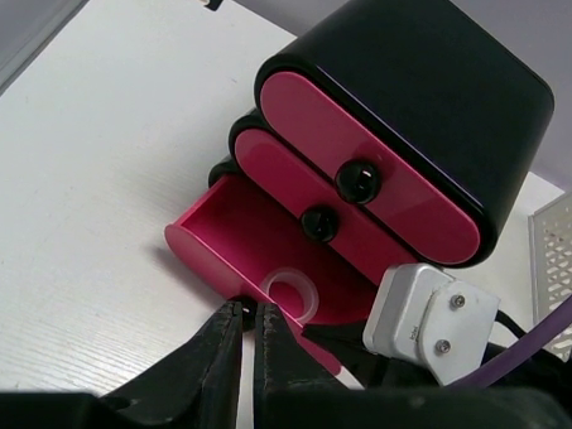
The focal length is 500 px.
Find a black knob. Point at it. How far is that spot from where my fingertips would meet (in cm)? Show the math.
Where the fingertips would meet: at (249, 313), depth ≈ 14.9 cm
Black knob: at (359, 177), depth ≈ 31.5 cm
Forward = object depth − fingertip depth = 31.5 − 14.9 = 16.6 cm
Right of the fingertips ≈ 6.4 cm
Down from the fingertips ≈ -6.8 cm
Straight-line distance = √(forward² + right² + down²) = √(16.6² + 6.4² + (-6.8)²) = 19.0 cm
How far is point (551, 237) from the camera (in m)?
0.594
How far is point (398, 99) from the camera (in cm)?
32.3
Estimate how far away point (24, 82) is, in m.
0.445
